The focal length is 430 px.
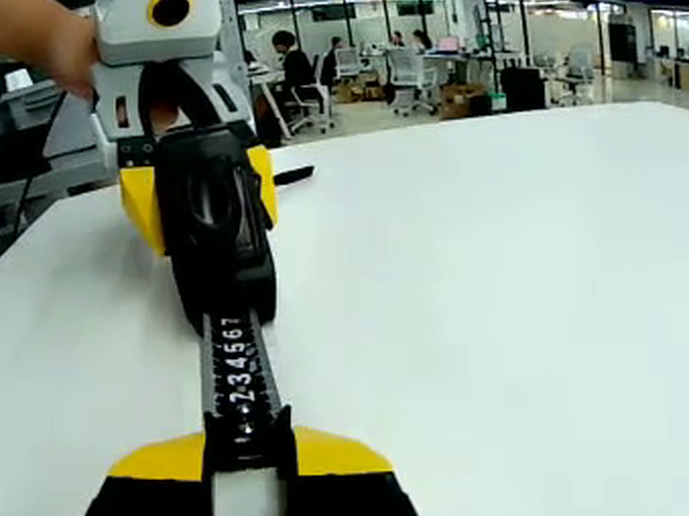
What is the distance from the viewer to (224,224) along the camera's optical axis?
0.560 ft

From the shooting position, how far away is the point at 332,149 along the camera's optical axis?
490 millimetres

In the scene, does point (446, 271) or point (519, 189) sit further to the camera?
point (519, 189)

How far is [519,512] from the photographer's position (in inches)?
3.80

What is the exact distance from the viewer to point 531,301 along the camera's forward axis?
0.185 meters

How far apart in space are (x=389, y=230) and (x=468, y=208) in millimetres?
65

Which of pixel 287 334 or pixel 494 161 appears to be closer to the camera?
pixel 287 334

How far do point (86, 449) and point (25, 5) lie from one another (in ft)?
1.006

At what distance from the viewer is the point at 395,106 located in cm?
503.5

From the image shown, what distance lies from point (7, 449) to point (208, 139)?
16.2 cm

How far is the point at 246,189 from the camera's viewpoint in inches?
7.19

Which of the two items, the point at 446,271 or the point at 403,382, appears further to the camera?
the point at 446,271

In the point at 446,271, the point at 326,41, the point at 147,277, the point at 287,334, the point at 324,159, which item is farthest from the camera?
the point at 326,41

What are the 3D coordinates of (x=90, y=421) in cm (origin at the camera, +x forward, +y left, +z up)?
(13.3, 9.2, -6.4)

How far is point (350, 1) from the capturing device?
5.218m

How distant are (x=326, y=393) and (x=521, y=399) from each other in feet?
0.228

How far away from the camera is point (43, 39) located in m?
0.225

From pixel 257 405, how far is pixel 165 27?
20.3 cm

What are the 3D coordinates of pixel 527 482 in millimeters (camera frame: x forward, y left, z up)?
(105, -56, -64)

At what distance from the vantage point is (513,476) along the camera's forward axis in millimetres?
108

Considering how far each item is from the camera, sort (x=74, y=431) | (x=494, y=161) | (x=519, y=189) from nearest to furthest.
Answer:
(x=74, y=431) → (x=519, y=189) → (x=494, y=161)

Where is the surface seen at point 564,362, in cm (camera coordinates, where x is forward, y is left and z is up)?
(14.7, -8.6, -4.0)

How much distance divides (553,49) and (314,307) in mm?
6050
